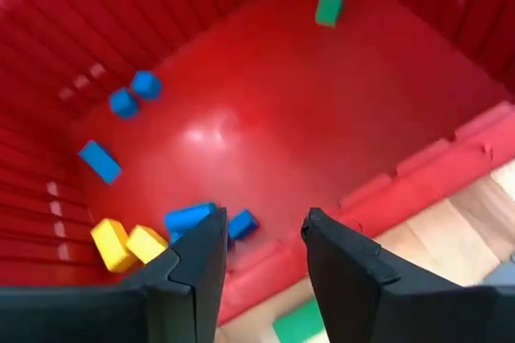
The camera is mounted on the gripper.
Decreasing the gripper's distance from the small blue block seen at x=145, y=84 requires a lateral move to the left.
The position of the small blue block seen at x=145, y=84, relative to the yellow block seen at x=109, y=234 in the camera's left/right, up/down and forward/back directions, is 3.1 cm to the right, 21.1 cm up and 5.3 cm forward.
